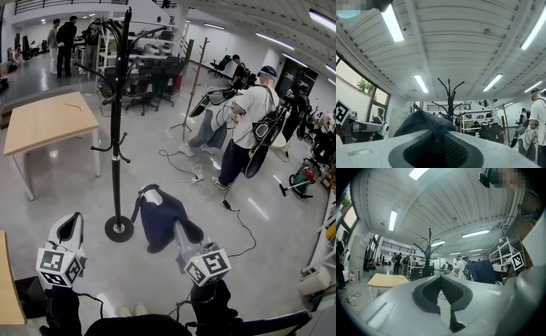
Q1. is the camera less than 5 feet away from the spot at pixel (462, 72)
A1. no

Q2. is the camera less than 4 feet away from the stand at (449, 97)
A2. yes

Q3. is the camera less than 20 feet away from the spot at pixel (456, 122)
A3. yes

